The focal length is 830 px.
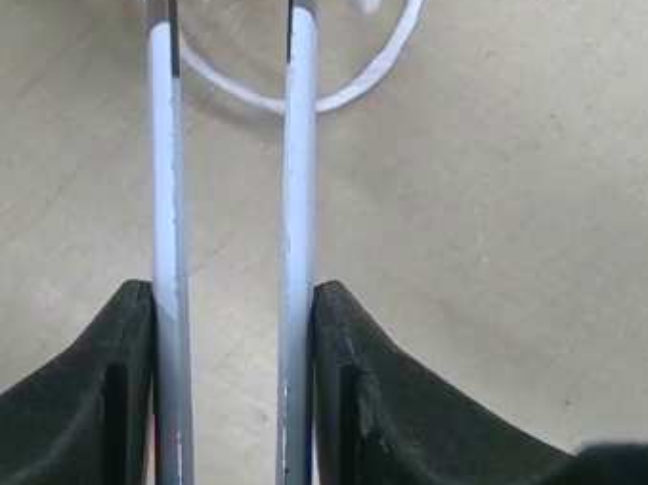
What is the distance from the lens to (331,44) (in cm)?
24.2

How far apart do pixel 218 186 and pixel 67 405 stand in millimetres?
164

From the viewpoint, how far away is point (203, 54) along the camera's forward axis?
0.795 ft

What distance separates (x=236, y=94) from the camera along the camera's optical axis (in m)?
0.244

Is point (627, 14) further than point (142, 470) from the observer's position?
Yes

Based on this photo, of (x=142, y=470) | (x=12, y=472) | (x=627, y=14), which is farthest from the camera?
(x=627, y=14)

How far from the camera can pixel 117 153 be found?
24.7 cm

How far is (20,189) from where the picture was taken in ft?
0.815

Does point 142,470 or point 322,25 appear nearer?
point 142,470

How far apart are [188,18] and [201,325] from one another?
3.67 inches

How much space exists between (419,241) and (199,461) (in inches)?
3.80

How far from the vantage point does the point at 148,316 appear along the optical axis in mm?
124

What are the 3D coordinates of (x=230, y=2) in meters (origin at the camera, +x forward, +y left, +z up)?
(0.240, 0.028, 0.071)

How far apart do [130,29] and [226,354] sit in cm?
10.3

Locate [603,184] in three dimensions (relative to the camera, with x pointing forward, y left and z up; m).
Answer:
(0.247, -0.080, 0.017)

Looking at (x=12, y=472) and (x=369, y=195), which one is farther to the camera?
(x=369, y=195)

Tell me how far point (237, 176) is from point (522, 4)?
0.096 m

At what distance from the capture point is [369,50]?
24.2 cm

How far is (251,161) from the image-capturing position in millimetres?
247

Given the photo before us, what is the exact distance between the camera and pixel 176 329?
13.3cm

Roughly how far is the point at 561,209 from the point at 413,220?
0.042 metres

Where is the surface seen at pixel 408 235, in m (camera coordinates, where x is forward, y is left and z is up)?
(0.249, -0.024, 0.002)

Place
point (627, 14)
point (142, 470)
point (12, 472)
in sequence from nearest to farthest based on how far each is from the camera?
point (12, 472) → point (142, 470) → point (627, 14)
